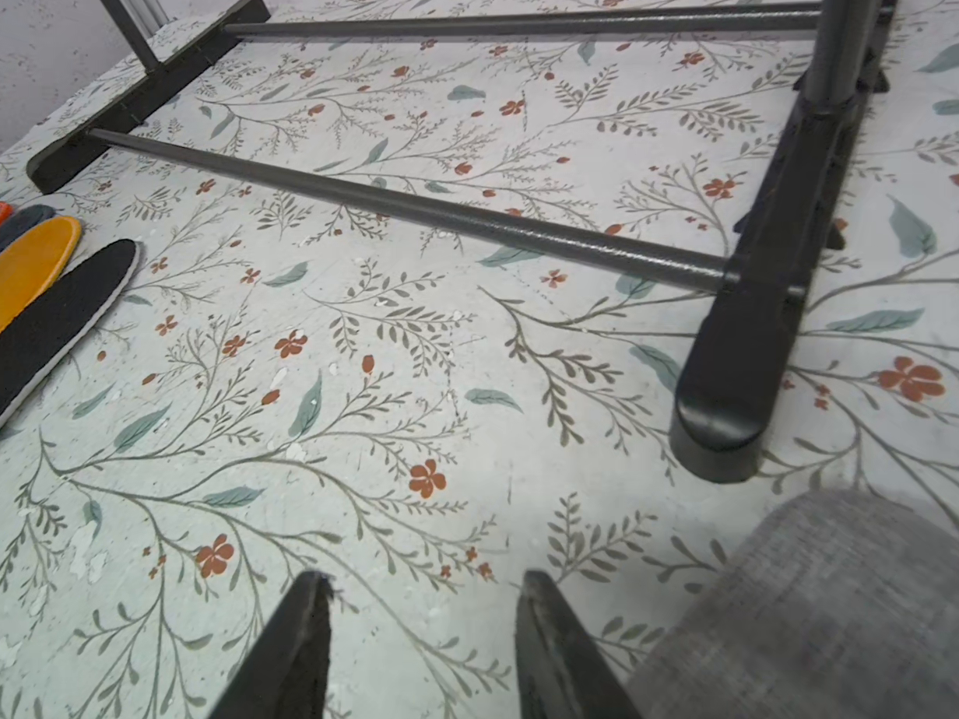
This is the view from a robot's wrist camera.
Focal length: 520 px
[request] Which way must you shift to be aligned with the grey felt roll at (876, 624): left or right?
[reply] right
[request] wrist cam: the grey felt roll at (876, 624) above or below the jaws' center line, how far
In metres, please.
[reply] 0.020m down
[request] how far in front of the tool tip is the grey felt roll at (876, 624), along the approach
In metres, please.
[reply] approx. 0.010m
